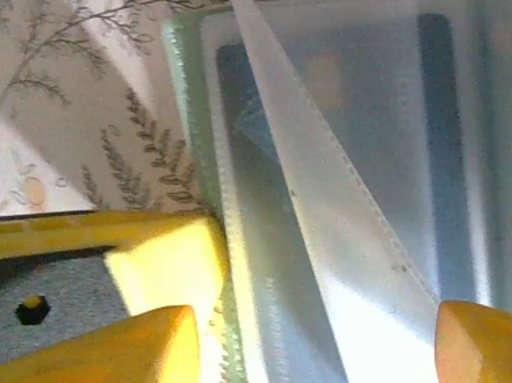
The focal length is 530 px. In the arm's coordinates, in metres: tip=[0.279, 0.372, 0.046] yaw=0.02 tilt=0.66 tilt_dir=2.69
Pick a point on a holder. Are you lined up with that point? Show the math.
Holder: at (182, 114)
Spot straight below the gripper: (376, 283)
Error right in the image ≈ -0.063 m
Error up in the image ≈ 0.032 m
Image right, in the arm's axes = (cos(yaw), sin(yaw)) = (cos(0.02), sin(0.02)) = (1.000, 0.020)
Image up, in the arm's axes = (-sin(yaw), cos(yaw)) = (-0.020, 1.000)
Move = error right · image right + error up · image up = -0.063 · (1.000, 0.020) + 0.032 · (-0.020, 1.000) = (-0.064, 0.031) m
Target = tip + move = (0.279, 0.372) + (-0.064, 0.031) = (0.215, 0.403) m
Length of the move = √((-0.064)² + 0.031²) = 0.071 m
Lined up (within 0.02 m)? 0.071 ≥ 0.02, so no
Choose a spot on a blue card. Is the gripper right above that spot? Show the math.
Blue card: at (279, 265)
Spot straight below the gripper: (376, 283)
Error right in the image ≈ -0.028 m
Error up in the image ≈ -0.002 m
Image right, in the arm's axes = (cos(yaw), sin(yaw)) = (cos(0.02), sin(0.02)) = (1.000, 0.020)
Image up, in the arm's axes = (-sin(yaw), cos(yaw)) = (-0.020, 1.000)
Move = error right · image right + error up · image up = -0.028 · (1.000, 0.020) + (-0.002) · (-0.020, 1.000) = (-0.028, -0.003) m
Target = tip + move = (0.279, 0.372) + (-0.028, -0.003) = (0.251, 0.369) m
Length of the move = √((-0.028)² + (-0.003)²) = 0.028 m
Lined up (within 0.02 m)? 0.028 ≥ 0.02, so no
